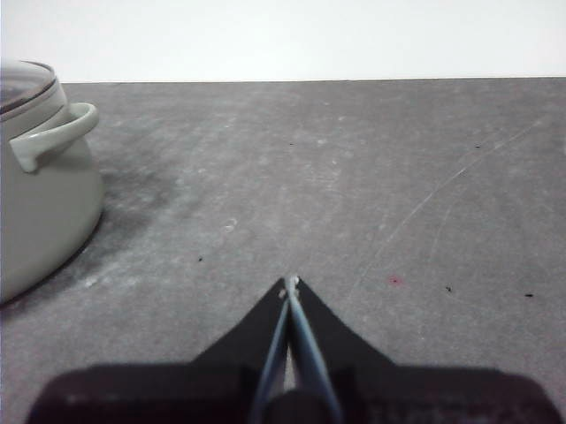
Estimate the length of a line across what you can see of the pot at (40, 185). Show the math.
Actual size: about 17.3 cm
Edge pixels: (52, 68), (52, 274)
Size in the image = 274 - 68 = 206 px
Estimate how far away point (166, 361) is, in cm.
25.2
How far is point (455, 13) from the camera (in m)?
0.64
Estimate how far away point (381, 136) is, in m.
0.51
